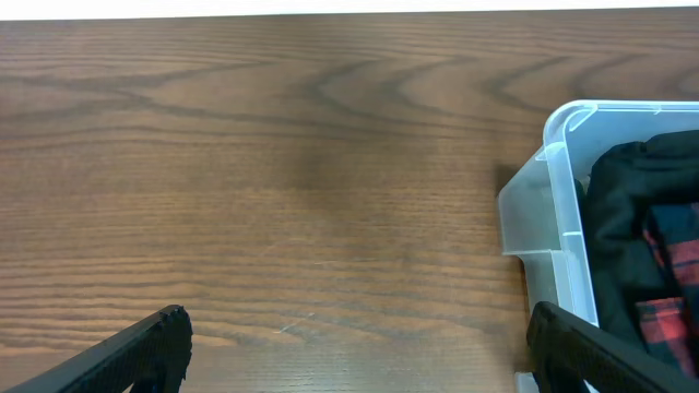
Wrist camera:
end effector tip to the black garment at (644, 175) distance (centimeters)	27.5
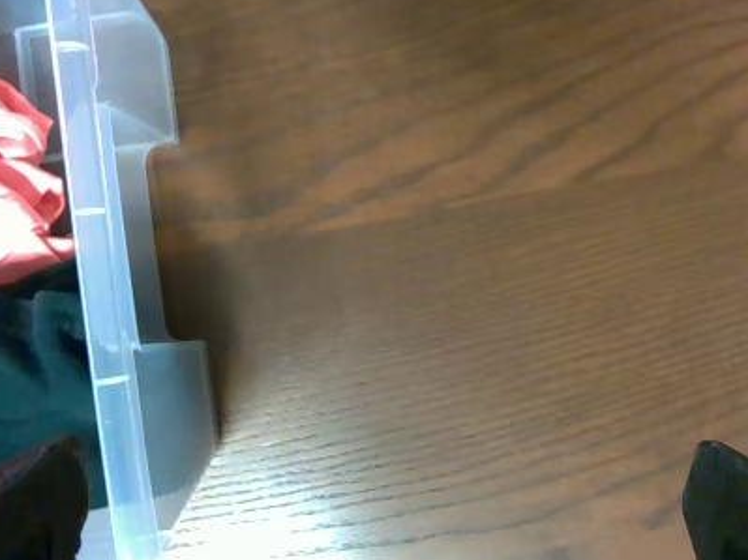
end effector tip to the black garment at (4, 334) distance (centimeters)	20.2
